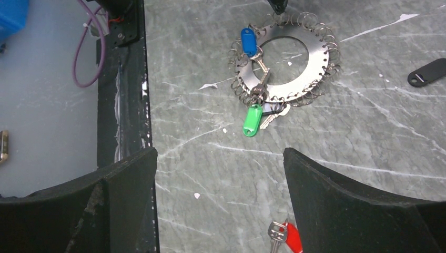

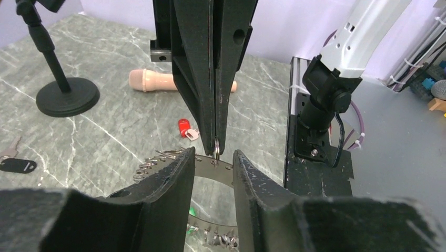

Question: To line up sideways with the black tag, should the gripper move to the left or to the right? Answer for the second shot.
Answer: Left.

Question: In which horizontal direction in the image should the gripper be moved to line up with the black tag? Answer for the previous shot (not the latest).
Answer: Right.

